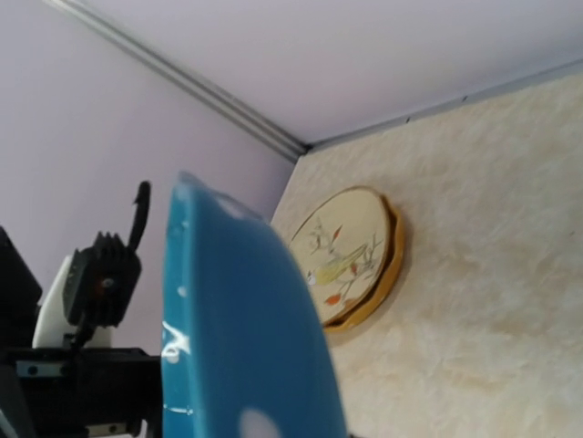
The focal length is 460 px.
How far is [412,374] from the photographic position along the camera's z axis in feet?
1.383

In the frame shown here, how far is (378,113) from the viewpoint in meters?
0.723

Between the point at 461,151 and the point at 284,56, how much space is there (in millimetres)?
308

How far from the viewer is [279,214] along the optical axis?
2.747ft

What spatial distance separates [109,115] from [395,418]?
649mm

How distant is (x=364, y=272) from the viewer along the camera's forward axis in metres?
0.515

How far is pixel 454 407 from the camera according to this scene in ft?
1.201

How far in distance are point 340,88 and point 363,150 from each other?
10.2 cm

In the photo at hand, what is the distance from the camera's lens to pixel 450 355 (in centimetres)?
39.7

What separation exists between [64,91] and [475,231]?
66.5 cm

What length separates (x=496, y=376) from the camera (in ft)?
1.142

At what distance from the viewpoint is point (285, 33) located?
62.9 centimetres

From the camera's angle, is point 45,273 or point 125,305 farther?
point 45,273

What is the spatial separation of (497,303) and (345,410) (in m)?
0.195

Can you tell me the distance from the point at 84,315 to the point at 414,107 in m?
0.565

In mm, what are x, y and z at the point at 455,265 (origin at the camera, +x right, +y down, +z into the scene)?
(168, 45, 445)

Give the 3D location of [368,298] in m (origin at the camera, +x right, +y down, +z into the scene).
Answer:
(0.087, 0.085, 0.491)

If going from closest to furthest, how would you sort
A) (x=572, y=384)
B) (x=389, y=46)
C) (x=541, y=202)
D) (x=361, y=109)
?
(x=572, y=384) → (x=541, y=202) → (x=389, y=46) → (x=361, y=109)

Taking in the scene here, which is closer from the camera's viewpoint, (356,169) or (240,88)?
(356,169)

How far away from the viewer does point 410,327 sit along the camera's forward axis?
1.491 feet

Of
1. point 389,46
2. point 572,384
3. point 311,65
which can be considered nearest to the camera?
point 572,384

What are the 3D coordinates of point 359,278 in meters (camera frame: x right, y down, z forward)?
(0.081, 0.067, 0.517)

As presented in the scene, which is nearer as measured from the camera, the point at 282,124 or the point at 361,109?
the point at 361,109
